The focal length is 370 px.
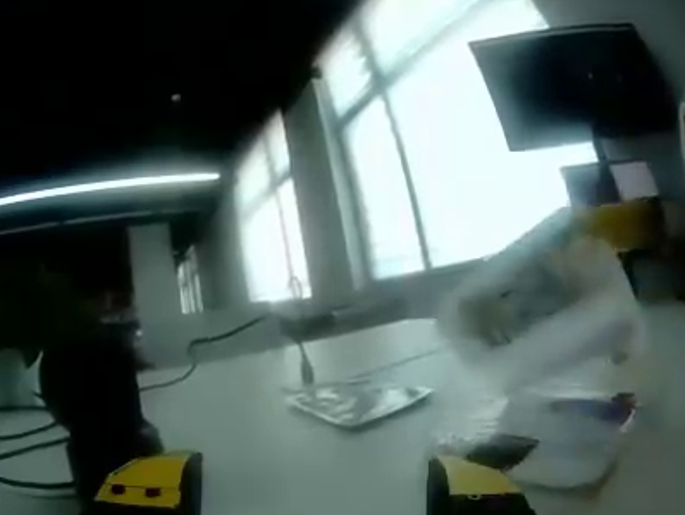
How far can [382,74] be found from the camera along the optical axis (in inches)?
81.98

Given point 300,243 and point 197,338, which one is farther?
point 300,243

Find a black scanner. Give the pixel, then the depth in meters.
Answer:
(93, 384), 0.181 meters

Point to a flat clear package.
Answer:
[357, 403]

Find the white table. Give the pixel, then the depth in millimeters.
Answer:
(308,421), 337 millimeters

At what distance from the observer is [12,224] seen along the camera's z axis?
122.02 inches

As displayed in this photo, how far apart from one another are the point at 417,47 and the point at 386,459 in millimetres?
2123

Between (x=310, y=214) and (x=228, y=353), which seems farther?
(x=310, y=214)

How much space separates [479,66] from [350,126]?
1.593 m

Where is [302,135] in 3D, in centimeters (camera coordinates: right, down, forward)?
(-30.5, -99.2, 281.9)

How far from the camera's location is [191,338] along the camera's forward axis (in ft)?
3.494

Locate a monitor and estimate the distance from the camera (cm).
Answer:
(563, 78), 82.8 cm

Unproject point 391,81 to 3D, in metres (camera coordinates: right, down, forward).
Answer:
(0.318, -1.076, 2.035)

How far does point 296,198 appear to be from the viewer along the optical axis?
116.29 inches

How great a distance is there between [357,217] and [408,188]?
0.524 metres

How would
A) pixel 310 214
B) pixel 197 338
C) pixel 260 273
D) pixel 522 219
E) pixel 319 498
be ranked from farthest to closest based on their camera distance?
pixel 260 273
pixel 310 214
pixel 522 219
pixel 197 338
pixel 319 498

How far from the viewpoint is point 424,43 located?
1765 mm

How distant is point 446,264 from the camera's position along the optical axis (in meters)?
1.859

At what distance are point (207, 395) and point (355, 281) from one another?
1.896 meters

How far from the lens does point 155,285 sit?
4637 mm

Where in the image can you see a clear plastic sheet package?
(536, 310)

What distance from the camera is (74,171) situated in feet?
9.641
